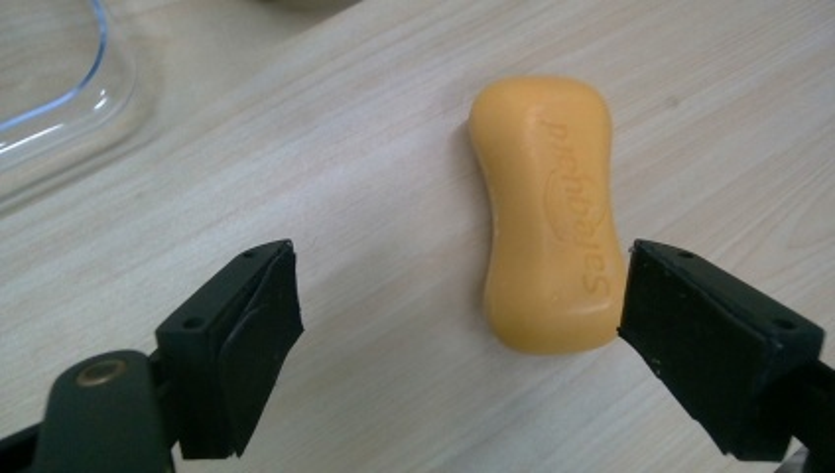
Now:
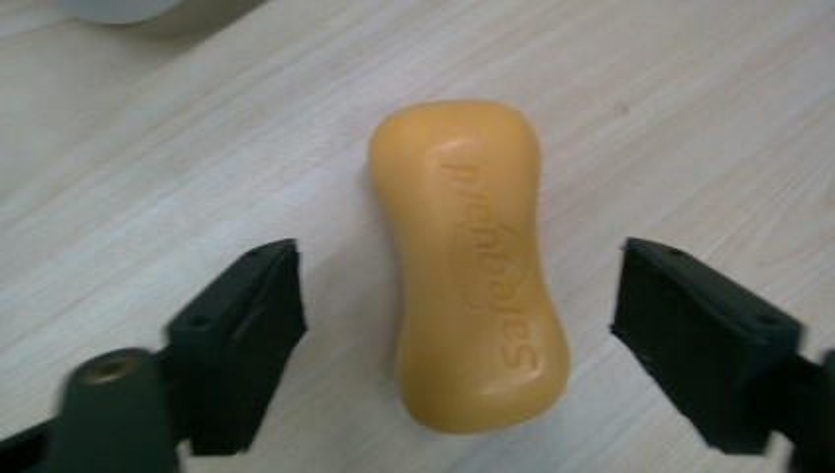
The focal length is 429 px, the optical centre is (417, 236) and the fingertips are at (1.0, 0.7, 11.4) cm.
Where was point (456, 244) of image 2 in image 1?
[548, 187]
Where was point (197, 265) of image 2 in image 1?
[316, 199]
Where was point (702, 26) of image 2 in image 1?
[742, 38]
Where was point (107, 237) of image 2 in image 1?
[245, 169]
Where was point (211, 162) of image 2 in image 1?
[333, 115]
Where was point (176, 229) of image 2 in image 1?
[301, 168]
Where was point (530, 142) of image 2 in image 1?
[608, 113]
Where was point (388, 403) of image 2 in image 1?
[468, 335]
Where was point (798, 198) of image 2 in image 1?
[824, 191]
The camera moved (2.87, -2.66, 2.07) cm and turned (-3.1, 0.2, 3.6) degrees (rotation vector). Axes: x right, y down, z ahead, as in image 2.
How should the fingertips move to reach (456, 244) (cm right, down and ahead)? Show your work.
Match in image 1: (548, 187)
Lens distortion: small
Without the rotation = (548, 187) rotated by (3.1, -0.2, -3.6) degrees = (543, 155)
Disparity in y = 155 - 244 = -89 px
Pixels from centre = 155 - 236 = -81 px
Depth = (focal length * move down - pixels from centre * move ahead) / disparity = (429 * (-2.66) - (-81) * 2.07) / (-89) = (-1141.14 - (-167.67)) / (-89) = -973.47 / (-89) = 10.9 cm
Right of the camera = (x - centre x) * depth / focal length = (456 - 417) * 10.9 / 429 = 1.0 cm
Down from the camera = (y - centre y) * depth / focal length = (244 - 236) * 10.9 / 429 = 0.2 cm
From the fingertips = (right, down, depth) - fingertips = (1.0, 0.2, 10.9) - (1.0, 0.7, 11.4) = (0.0, -0.5, -0.5) cm
Between the fingers? yes
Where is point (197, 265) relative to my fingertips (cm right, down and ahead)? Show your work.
Match in image 1: (316, 199)
Lens distortion: small
Without the rotation = (316, 199) rotated by (3.1, -0.2, -3.6) degrees = (311, 182)
Disparity in x = 311 - 197 = 114 px
Pixels from centre = 311 - 417 = -106 px
Depth = (focal length * move right - pixels from centre * move ahead) / disparity = (429 * 2.87 - (-106) * 2.07) / 114 = (1231.23 - (-219.42)) / 114 = 1450.65 / 114 = 12.7 cm
Right of the camera = (x - centre x) * depth / focal length = (197 - 417) * 12.7 / 429 = -6.5 cm
Down from the camera = (y - centre y) * depth / focal length = (265 - 236) * 12.7 / 429 = 0.9 cm
From the fingertips = (right, down, depth) - fingertips = (-6.5, 0.9, 12.7) - (1.0, 0.7, 11.4) = (-7.5, 0.2, 1.3) cm
Between the fingers? no
